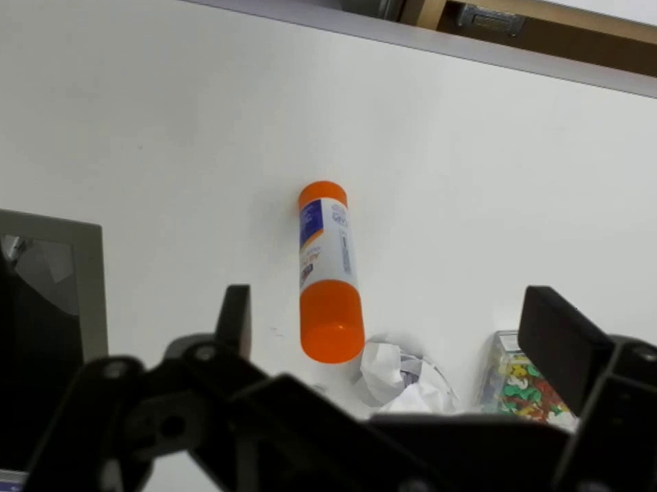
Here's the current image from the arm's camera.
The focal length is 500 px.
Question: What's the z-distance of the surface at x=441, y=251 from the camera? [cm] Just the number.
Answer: 31.3

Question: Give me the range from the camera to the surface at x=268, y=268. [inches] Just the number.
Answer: 12.4

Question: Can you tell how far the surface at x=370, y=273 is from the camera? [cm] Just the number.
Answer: 32.2

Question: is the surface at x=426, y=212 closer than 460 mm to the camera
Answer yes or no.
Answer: yes

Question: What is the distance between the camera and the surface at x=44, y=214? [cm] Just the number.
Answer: 28.1

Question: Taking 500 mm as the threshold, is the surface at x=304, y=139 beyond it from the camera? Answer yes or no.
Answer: no

